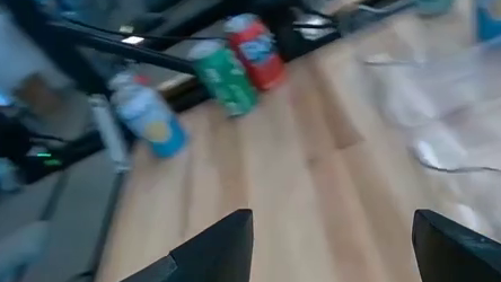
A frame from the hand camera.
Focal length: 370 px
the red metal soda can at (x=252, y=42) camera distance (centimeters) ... 58.5
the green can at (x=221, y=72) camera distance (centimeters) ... 56.9
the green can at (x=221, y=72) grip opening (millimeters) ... 65
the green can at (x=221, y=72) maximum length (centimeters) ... 13.5
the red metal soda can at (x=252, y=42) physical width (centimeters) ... 6.4
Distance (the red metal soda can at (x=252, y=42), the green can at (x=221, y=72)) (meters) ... 0.072
